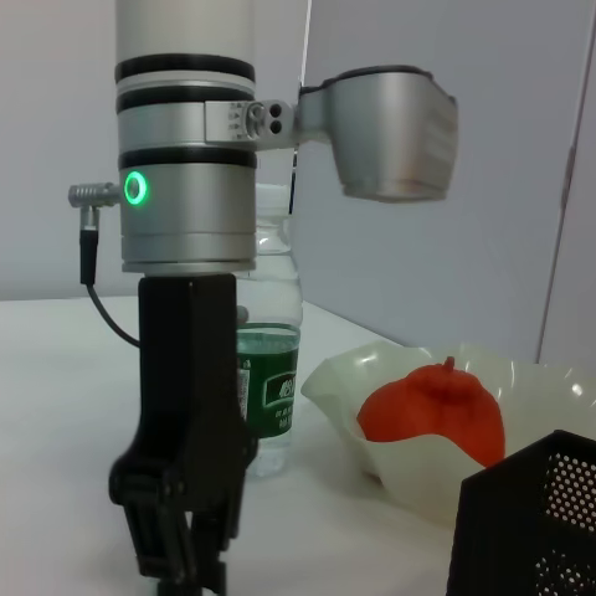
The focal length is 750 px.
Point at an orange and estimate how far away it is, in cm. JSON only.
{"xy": [437, 409], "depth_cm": 45.4}
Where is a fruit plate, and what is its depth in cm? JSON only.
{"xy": [518, 371], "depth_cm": 54.8}
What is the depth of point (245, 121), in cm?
26.8
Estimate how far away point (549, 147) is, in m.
0.613
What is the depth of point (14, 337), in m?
0.711
